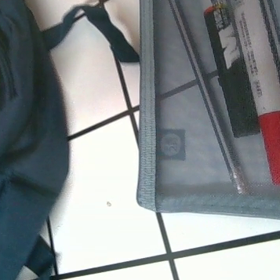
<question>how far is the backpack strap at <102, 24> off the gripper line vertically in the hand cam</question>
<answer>0.013 m up</answer>
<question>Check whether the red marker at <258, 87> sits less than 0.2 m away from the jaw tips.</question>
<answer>yes</answer>
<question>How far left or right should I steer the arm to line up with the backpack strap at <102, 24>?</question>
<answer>0.027 m to the left</answer>
